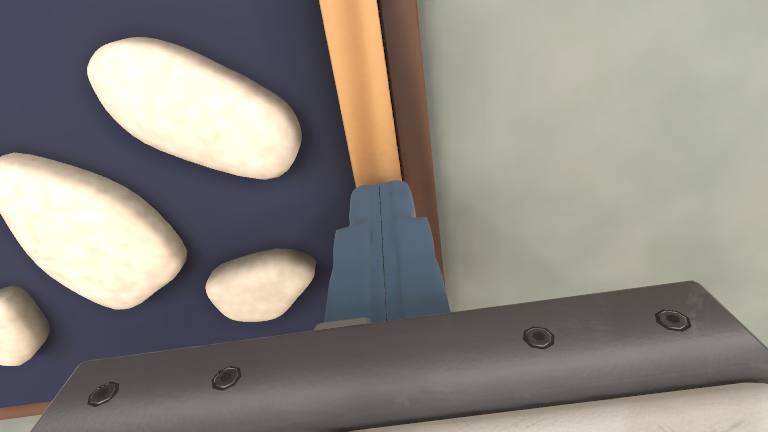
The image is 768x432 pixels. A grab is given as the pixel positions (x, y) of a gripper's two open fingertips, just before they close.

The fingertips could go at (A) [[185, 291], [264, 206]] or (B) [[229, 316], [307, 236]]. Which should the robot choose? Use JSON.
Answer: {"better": "B", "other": "slips"}

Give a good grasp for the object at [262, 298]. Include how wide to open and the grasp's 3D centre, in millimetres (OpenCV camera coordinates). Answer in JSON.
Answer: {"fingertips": [[254, 234], [276, 321]], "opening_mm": 52, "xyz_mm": [-57, 31, 212]}

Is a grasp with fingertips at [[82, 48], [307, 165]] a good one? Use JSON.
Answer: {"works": true}

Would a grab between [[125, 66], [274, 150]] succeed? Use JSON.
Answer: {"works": false, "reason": "too_narrow"}

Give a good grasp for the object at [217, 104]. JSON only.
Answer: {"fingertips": [[183, 174], [227, 36]]}

